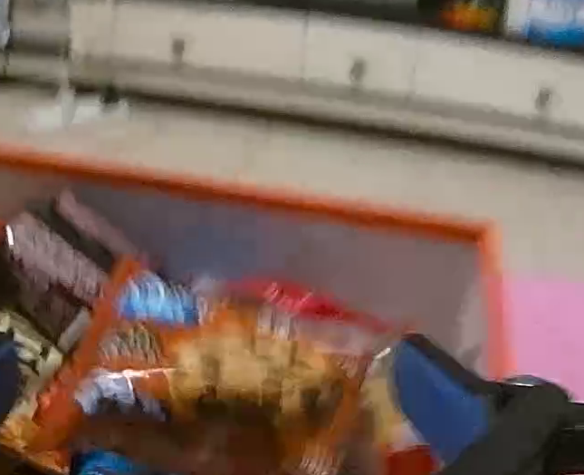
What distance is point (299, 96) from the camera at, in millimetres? about 1453 millimetres
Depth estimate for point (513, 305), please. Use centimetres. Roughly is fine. about 37 centimetres
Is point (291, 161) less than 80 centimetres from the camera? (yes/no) no
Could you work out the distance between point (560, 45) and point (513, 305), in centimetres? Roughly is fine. about 111 centimetres
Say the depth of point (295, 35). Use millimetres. about 1406 millimetres
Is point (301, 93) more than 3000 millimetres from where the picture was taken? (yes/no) no
